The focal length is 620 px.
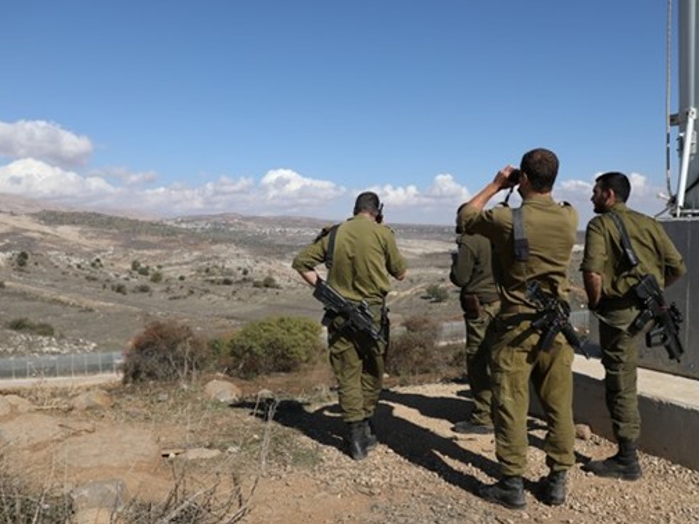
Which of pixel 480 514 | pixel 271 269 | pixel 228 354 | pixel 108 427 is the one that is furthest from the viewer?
pixel 271 269

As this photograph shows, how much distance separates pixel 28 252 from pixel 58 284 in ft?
63.3

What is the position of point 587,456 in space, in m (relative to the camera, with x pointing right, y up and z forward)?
(1.81, -1.48, 4.67)

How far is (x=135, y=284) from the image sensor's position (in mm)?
51286

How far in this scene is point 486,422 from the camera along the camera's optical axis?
5.32m

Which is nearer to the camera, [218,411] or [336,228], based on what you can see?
[336,228]

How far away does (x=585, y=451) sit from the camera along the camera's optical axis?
4776 mm

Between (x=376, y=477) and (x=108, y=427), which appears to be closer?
(x=376, y=477)

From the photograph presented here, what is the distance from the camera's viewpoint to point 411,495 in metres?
3.96

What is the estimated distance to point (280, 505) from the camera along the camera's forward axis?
381 cm

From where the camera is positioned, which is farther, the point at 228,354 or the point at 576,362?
the point at 228,354

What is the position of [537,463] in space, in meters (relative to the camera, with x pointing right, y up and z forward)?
(1.38, -1.48, 4.51)

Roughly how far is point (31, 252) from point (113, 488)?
6831 centimetres

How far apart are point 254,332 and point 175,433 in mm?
13560

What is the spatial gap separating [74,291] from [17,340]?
17.5 meters

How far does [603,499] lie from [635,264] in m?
1.56

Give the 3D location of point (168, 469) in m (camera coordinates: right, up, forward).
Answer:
(-1.30, -1.50, 4.49)

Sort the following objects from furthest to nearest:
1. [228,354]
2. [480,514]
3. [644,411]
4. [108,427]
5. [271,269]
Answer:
[271,269] → [228,354] → [108,427] → [644,411] → [480,514]

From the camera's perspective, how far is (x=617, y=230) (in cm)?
424

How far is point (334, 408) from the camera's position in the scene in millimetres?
6382

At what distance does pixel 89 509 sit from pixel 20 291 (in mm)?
42195

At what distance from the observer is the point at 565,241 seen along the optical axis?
3718mm

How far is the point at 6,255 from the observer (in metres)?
58.2
